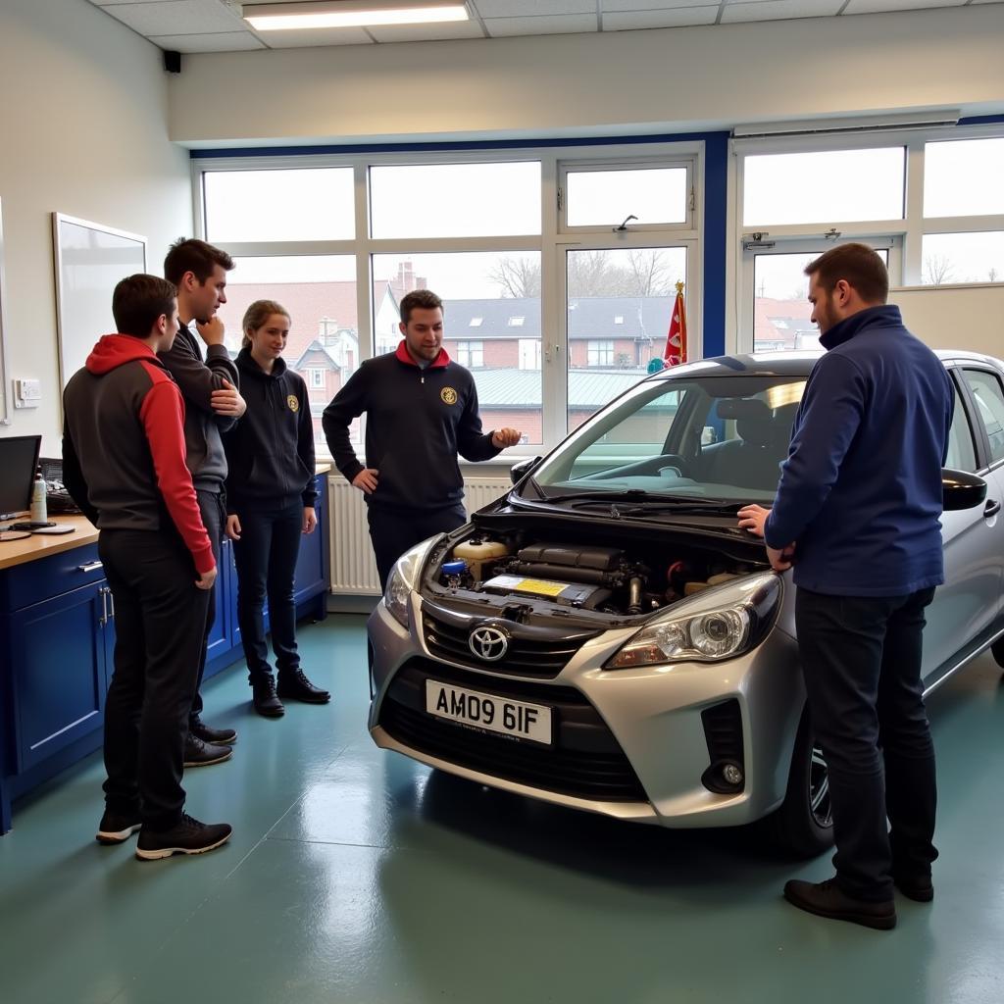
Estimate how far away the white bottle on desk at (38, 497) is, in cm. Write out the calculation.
Opposite edges: (39, 470), (39, 525)
Physical size ≈ 19.4 cm
Size in pixels = 525 − 470 = 55 px
Focal length ≈ 910 px
Depth = focal length × physical size / size in pixels = 910 × 19.4 / 55 = 321.0 cm
